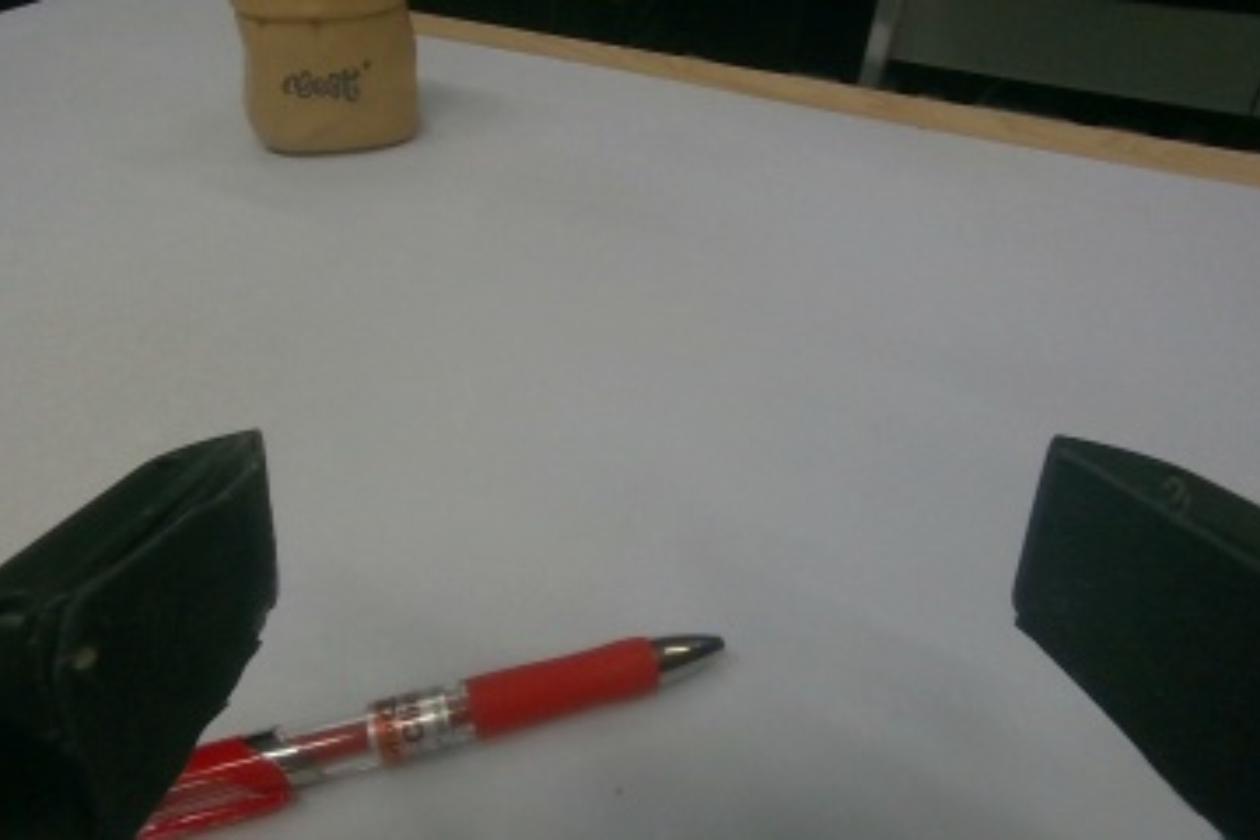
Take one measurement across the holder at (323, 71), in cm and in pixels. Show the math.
Physical size ~ 7.3 cm
Edges: (246, 77), (414, 77)
Apparent size = 414 - 246 = 168 px
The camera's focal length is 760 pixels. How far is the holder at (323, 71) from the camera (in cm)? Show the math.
Depth = focal length * physical size / apparent size = 760 * 7.3 / 168 = 33.0 cm
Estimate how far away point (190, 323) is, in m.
0.259
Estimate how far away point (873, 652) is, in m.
0.165
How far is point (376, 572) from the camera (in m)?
0.183
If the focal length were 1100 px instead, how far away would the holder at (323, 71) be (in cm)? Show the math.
Depth = focal length * physical size / apparent size = 1100 * 7.3 / 168 = 47.8 cm
